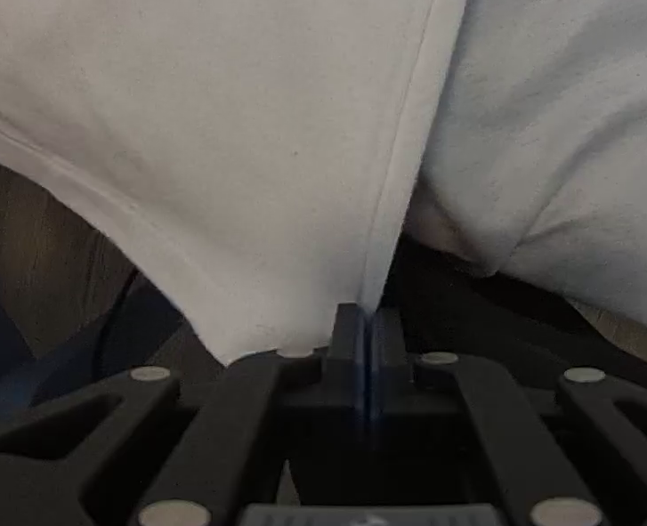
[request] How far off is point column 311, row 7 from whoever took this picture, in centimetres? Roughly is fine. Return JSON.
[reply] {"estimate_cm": 18}
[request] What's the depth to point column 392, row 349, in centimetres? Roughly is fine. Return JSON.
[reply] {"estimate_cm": 11}
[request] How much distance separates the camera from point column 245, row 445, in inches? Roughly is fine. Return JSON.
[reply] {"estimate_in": 3}
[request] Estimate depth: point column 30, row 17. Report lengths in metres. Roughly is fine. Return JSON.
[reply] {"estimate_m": 0.19}
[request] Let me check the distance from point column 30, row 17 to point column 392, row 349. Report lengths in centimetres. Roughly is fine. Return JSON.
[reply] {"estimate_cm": 16}
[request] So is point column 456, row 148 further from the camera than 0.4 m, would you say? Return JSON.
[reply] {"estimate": false}
